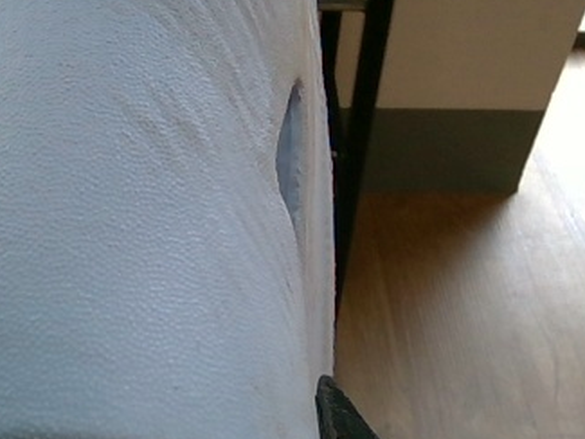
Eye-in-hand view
camera depth of point 501,385 (centimetres): 64.7
point 531,294-point 98,0 closer to camera: point 98,0
which nearer point 76,308 vs point 207,27: point 76,308
point 135,92 observed depth (centimetres): 7.5
point 71,240 z distance from camera (centimetres): 6.6
point 98,0 to point 531,294 straight line (centimetres): 71.2
